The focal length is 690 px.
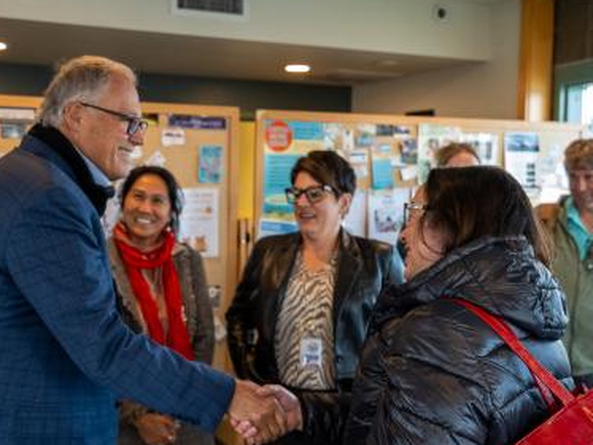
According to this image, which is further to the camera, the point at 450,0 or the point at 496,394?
the point at 450,0

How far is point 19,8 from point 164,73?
6.64 feet

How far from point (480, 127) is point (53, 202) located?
9.52 feet

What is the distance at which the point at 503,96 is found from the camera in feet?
15.2

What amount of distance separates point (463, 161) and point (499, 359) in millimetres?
1899

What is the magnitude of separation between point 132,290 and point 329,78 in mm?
3892

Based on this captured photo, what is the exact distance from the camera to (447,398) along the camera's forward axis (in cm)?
106

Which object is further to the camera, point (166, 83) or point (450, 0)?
point (166, 83)

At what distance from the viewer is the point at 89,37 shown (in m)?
3.90

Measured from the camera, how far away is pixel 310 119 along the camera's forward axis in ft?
10.5

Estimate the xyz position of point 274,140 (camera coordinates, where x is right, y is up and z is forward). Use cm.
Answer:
(-10, 37, 311)

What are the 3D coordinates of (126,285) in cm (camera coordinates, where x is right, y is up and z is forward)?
(-54, -20, 215)

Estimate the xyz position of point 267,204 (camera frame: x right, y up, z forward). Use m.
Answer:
(-0.13, 0.08, 3.10)

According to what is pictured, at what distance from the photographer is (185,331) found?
2.25 m

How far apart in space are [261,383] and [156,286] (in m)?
0.47

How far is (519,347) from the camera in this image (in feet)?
3.62

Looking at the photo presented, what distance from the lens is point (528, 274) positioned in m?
1.17

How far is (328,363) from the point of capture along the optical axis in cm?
217

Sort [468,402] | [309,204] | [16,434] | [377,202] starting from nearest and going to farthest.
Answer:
[468,402] → [16,434] → [309,204] → [377,202]

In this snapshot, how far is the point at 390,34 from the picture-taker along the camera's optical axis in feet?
14.6

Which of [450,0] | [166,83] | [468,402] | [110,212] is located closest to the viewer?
[468,402]

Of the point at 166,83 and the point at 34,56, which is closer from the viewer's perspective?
the point at 34,56

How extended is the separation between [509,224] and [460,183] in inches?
4.7
